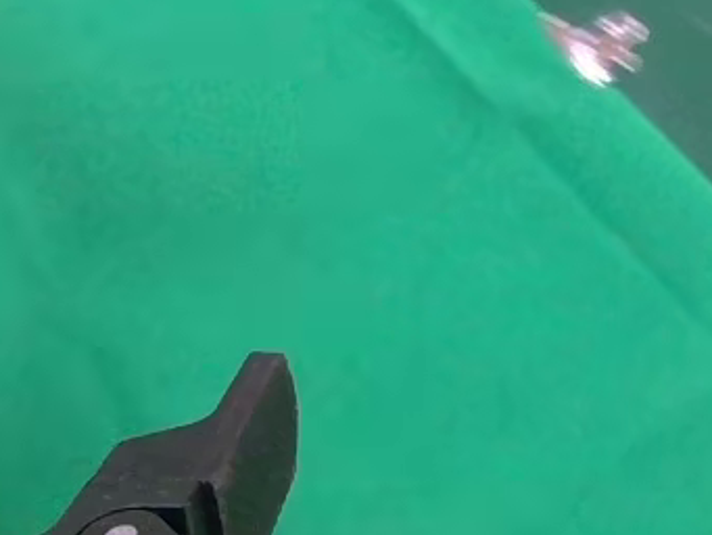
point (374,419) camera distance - 0.516 m
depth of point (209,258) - 0.602 m
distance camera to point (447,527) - 0.474 m
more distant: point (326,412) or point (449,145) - point (449,145)
